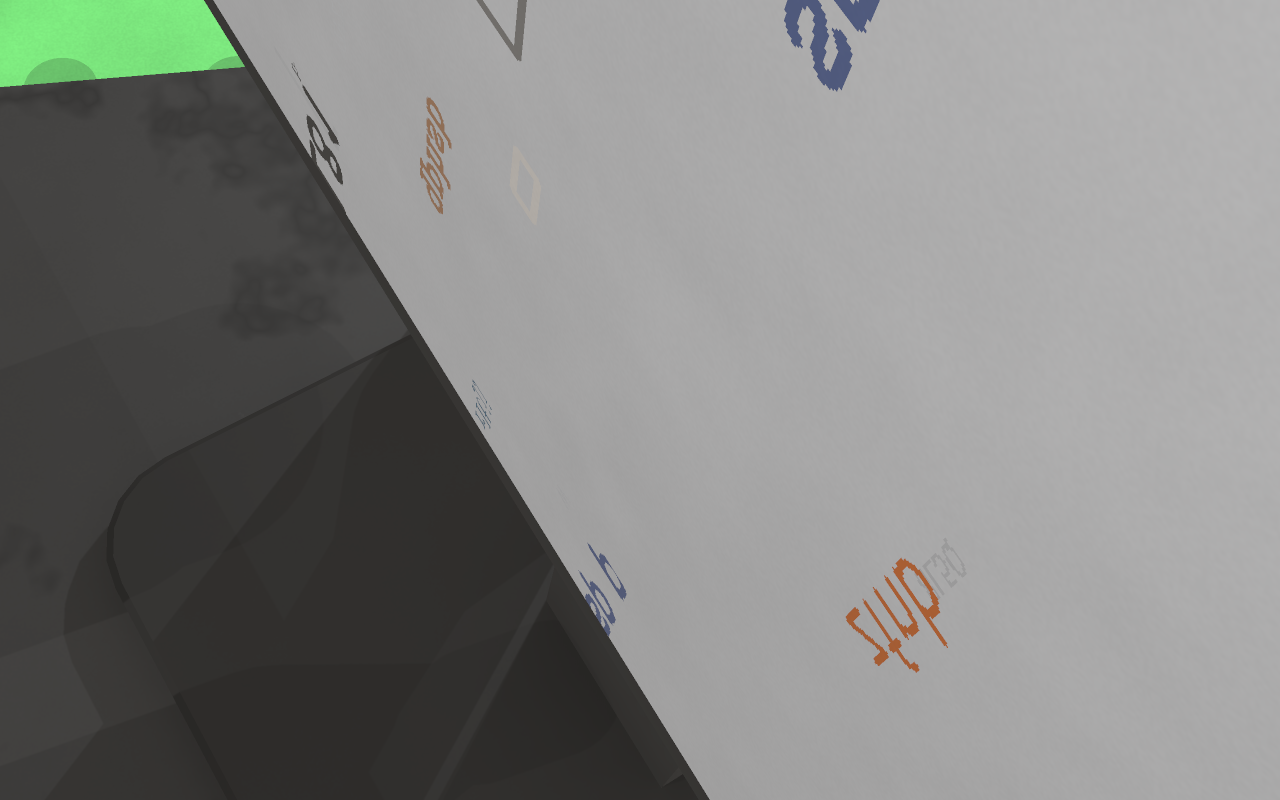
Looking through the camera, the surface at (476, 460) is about 41.9 cm away.
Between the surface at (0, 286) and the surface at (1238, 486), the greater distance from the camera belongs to the surface at (0, 286).
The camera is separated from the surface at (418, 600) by 40.3 cm.
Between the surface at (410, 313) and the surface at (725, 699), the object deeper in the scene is the surface at (410, 313).
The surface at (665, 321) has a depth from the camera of 20.5 cm.
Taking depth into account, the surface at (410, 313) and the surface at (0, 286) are 15.7 cm apart.
